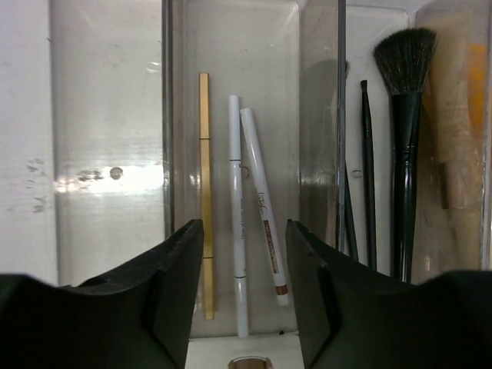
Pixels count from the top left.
<question>In a left-right flipped copy of this image, is the gripper to the right or left of the beige tube?</question>
<answer>Right.</answer>
<question>Which sideways direction, right or left, would bring the gripper nearer to the beige tube as the camera sees it?</question>
<answer>Right.</answer>
